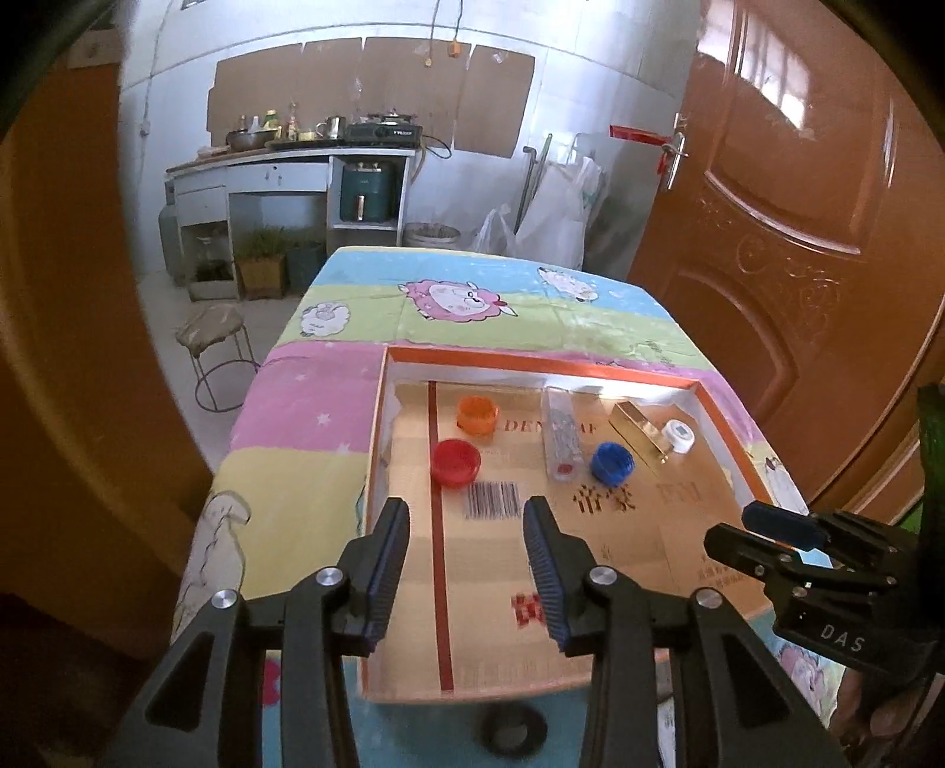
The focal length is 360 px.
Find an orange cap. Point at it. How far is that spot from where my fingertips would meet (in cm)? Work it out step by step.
Where the fingertips would meet: at (469, 508), depth ≈ 13.1 cm
Orange cap: at (477, 415), depth ≈ 26.2 cm
Forward = object depth - fingertip depth = 26.2 - 13.1 = 13.1 cm
Right of the fingertips ≈ 0.6 cm
Down from the fingertips ≈ -3.4 cm
Total distance = √(forward² + right² + down²) = √(13.1² + 0.6² + (-3.4)²) = 13.5 cm
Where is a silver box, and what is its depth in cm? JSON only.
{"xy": [563, 433], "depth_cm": 23.9}
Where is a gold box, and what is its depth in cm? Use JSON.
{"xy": [642, 436], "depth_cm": 26.2}
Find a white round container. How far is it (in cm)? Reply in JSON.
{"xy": [680, 436], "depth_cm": 27.3}
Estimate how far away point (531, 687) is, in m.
0.12
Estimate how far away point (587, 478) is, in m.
0.24
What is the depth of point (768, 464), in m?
0.30
